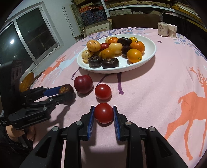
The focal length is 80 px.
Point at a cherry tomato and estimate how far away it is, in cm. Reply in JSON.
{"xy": [103, 113], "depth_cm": 10.2}
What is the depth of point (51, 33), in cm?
93.3
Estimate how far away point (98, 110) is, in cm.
10.5
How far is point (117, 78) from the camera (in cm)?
17.4
